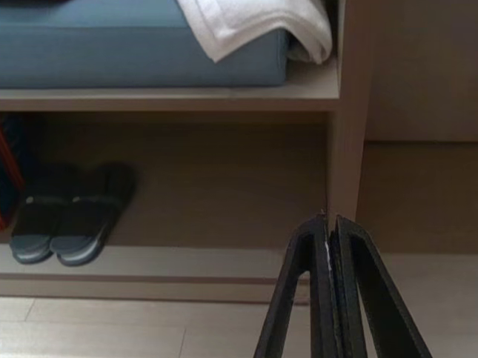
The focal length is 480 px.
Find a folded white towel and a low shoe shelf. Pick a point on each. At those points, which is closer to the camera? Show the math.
Folded white towel: at (248, 16), depth ≈ 56.2 cm
Low shoe shelf: at (167, 266), depth ≈ 89.5 cm
Comparison: 56.2 < 89.5
Closer: folded white towel
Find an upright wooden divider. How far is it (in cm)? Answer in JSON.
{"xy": [346, 114], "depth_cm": 62.4}
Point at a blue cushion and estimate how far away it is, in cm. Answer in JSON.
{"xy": [34, 47], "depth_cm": 60.2}
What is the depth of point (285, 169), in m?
1.071
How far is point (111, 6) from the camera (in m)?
0.598
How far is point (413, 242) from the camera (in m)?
1.015
